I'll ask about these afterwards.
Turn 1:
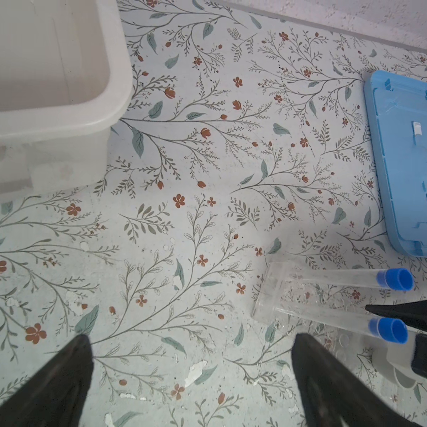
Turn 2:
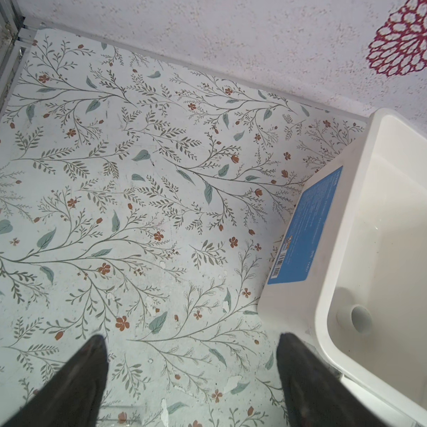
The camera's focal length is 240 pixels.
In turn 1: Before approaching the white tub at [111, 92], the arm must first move 1.9 inches left and 3.3 inches up.
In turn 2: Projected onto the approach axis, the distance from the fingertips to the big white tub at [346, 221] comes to 6.5 inches.
